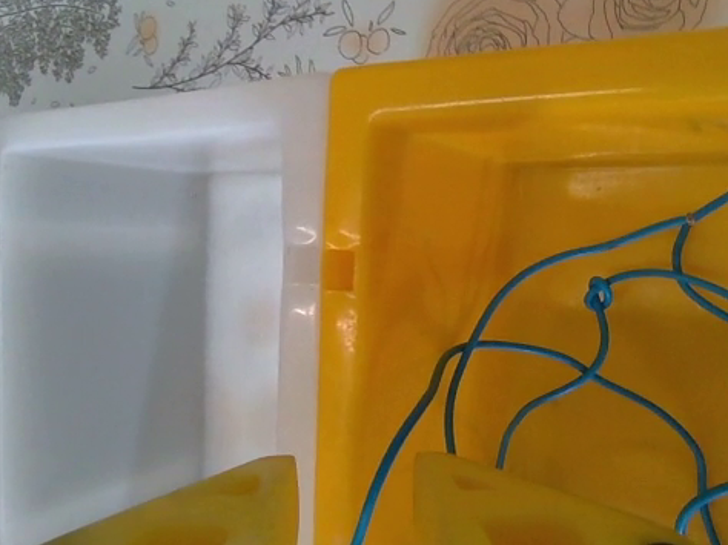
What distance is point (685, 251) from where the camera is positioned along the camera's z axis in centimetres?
14.2

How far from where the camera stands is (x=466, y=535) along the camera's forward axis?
0.07m

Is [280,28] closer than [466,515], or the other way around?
[466,515]

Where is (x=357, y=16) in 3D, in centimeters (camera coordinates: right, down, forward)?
(-0.2, -8.3, 19.1)

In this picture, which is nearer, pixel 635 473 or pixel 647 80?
pixel 647 80

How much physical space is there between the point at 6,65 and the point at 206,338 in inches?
7.94

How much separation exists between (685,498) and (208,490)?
0.12 meters

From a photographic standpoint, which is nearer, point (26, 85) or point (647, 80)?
point (647, 80)

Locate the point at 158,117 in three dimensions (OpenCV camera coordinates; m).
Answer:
(-0.045, -0.034, 0.130)

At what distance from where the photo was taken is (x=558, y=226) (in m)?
0.16

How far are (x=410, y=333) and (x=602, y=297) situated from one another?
63 mm

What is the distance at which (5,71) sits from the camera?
30.8 centimetres

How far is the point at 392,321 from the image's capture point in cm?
11.1

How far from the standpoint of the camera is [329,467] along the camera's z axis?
106 mm

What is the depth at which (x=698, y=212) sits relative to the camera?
0.14m

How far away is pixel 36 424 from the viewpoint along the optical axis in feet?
0.58

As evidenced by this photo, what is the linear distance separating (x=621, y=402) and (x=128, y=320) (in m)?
0.15

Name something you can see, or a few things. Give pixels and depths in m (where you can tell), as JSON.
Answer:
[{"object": "white plastic bin", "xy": [131, 347], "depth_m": 0.205}, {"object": "blue cable", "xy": [590, 297]}, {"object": "yellow bin", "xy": [360, 132], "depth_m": 0.100}]
